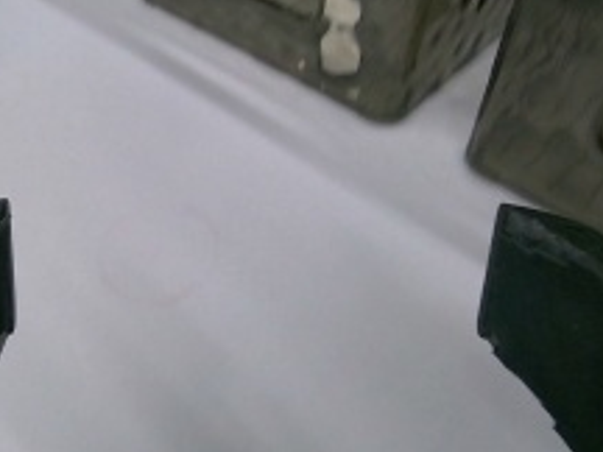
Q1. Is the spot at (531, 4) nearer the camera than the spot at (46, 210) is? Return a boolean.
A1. True

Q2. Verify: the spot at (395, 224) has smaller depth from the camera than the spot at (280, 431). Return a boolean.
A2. False

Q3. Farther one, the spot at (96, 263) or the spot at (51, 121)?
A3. The spot at (51, 121).

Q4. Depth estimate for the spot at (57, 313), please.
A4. Approximately 17.8 cm.

